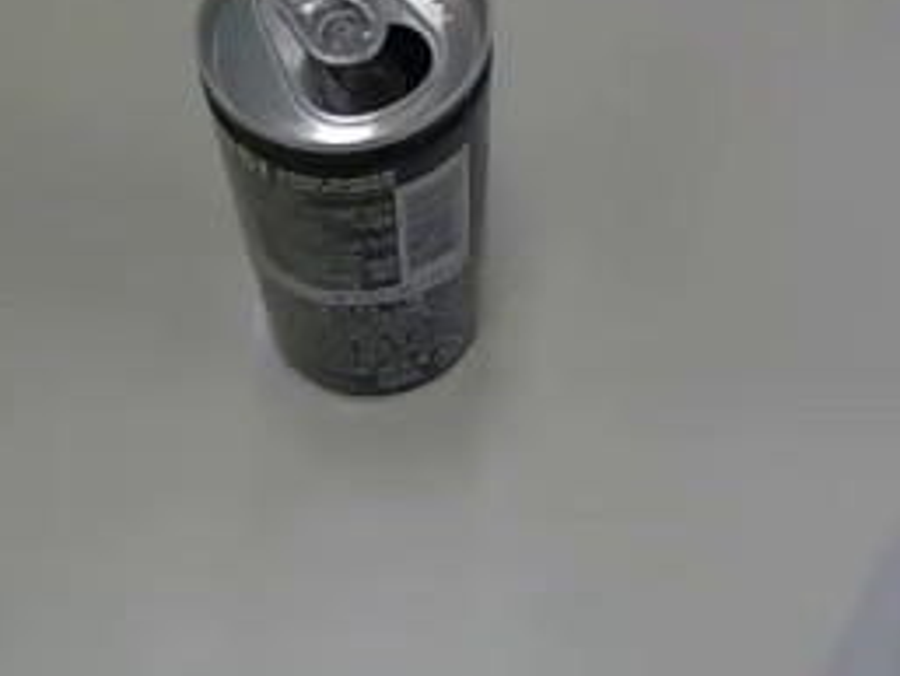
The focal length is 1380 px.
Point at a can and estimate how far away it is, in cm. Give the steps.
Location: (348, 99)
Endpoints: (229, 164), (484, 143)
Size in the image = √((484 − 229)² + (164 − 143)²) = 256 px
True size ≈ 4.7 cm
Distance from the camera = focal length × true size / size in the image = 1380 × 4.7 / 256 = 25.3 cm
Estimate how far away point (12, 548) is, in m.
0.32
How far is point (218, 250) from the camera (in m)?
0.35
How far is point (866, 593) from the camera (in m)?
0.29
